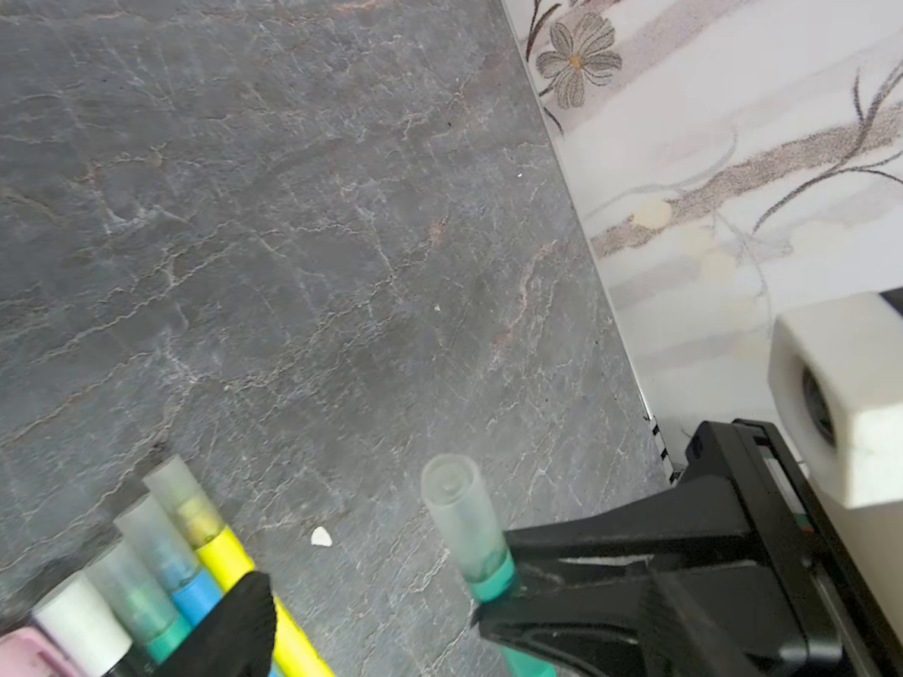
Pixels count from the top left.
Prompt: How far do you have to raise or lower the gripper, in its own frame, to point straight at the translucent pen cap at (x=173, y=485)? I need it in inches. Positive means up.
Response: -2.7

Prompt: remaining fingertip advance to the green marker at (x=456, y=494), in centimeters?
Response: 3.2

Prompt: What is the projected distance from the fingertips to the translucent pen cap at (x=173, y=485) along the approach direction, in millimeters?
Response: 96

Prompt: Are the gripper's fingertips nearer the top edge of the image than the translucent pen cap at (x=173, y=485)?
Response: no

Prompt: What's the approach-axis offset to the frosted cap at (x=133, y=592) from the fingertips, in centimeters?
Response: 6.6

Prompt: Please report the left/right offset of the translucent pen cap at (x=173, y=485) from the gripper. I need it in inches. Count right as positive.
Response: -4.6

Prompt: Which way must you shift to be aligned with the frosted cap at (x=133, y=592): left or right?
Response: left

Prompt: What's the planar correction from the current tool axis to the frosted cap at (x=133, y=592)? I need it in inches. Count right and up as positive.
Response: [-4.8, -3.5]

